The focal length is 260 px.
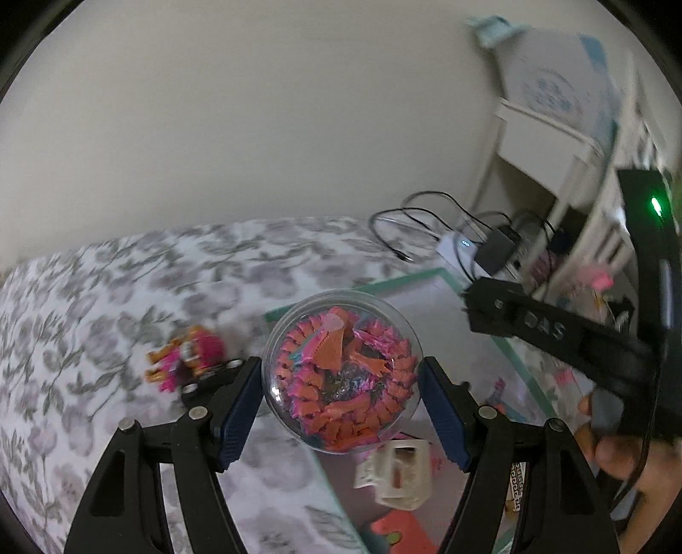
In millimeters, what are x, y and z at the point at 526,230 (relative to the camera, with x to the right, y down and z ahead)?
(526, -175, 587)

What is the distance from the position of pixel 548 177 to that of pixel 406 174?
0.852 ft

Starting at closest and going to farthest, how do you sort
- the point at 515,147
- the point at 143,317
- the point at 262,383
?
the point at 262,383 → the point at 143,317 → the point at 515,147

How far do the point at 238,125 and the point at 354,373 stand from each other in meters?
0.381

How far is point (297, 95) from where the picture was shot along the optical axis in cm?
30.0

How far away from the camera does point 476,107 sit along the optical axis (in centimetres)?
34.8

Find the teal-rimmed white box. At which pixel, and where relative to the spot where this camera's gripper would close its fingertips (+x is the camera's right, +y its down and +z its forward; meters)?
(384, 284), offset (0.049, -0.044, 0.154)

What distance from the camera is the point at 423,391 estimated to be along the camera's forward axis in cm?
10.7

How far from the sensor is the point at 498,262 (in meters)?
0.309

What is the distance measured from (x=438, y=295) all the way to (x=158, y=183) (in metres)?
0.452

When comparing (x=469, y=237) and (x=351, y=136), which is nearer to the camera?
(x=351, y=136)

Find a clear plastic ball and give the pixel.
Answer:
(343, 377)

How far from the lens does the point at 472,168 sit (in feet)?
1.474

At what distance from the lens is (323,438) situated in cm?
9.2

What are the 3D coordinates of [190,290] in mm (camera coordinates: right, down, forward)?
(-176, -2, 273)

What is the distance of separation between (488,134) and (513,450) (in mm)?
550

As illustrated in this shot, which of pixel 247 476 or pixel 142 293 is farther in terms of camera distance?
pixel 142 293

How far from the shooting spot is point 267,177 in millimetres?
378

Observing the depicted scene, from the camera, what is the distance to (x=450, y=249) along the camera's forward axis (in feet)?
1.212
